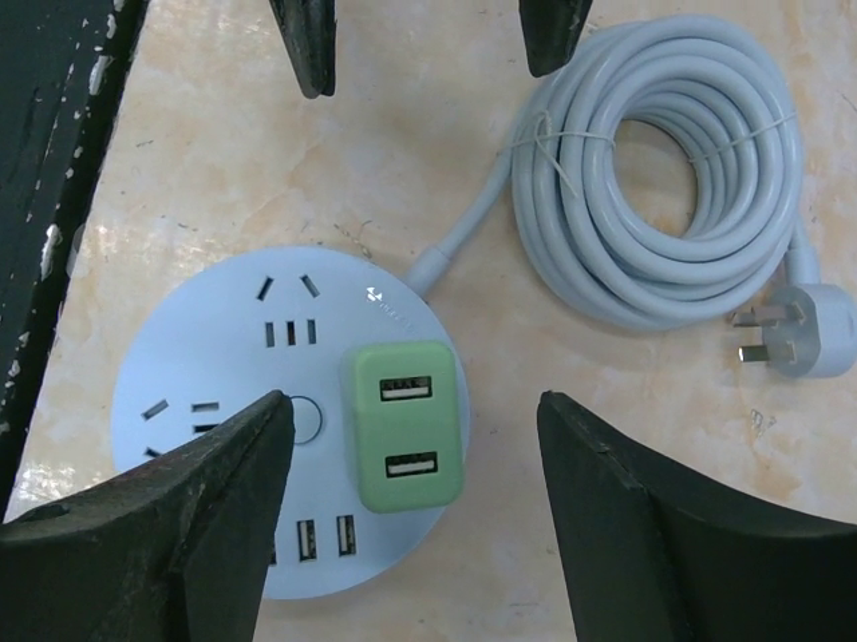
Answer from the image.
Tell me the x, y, z offset in cm from the gripper's fingertips to the plug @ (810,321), along camera axes x right, y down, z forward.

(14.0, -2.2, 5.9)

the fingertips are the origin. camera axes are x right, y down, z forward. where is the socket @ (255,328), in cm?

(-5.0, -1.9, 2.7)

